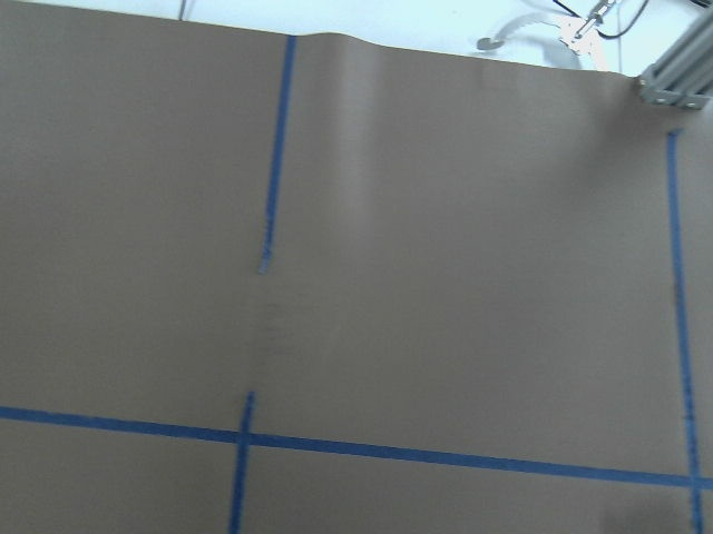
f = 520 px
Query: Where along the depth axis is point (554, 228), counting from the camera?
Result: 49.6 cm
Query: Let me know the depth of point (212, 377).
Result: 43.3 cm
Query: How far is point (351, 101) from where the picture was taken?
Result: 50.7 cm
Query: distance point (321, 230) and point (554, 228)
Result: 22.3 cm
Query: How far away does point (703, 314) sit from the point where this was shot?
Result: 47.4 cm
Query: Please report the distance between the lens and point (321, 230).
Result: 47.3 cm
Query: Tell me the distance from the viewpoint to point (670, 185).
Result: 49.2 cm
Query: If I'm looking through this camera, how far away is point (201, 384)?
Result: 43.1 cm
